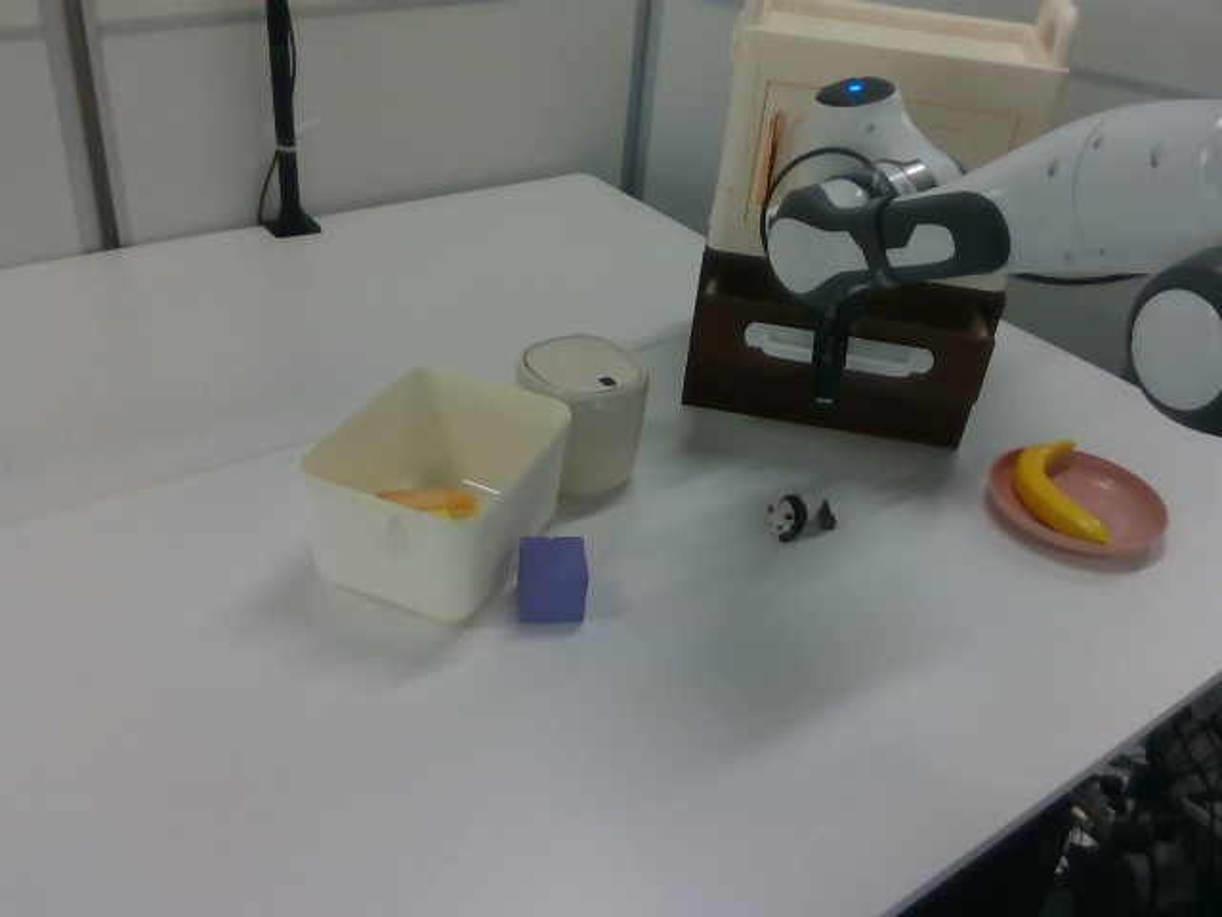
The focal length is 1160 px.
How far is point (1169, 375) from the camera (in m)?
0.637
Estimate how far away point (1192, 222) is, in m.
0.683
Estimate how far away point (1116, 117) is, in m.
0.743
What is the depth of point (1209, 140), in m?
0.670
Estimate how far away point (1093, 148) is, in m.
0.740
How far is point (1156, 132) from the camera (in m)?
0.701
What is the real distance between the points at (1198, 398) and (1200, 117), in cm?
17.9
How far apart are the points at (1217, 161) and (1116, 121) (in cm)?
8.9
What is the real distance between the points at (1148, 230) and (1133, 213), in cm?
1.4
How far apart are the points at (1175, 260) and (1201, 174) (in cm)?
6.3
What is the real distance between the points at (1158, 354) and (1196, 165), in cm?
12.2
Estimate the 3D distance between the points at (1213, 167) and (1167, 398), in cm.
13.9
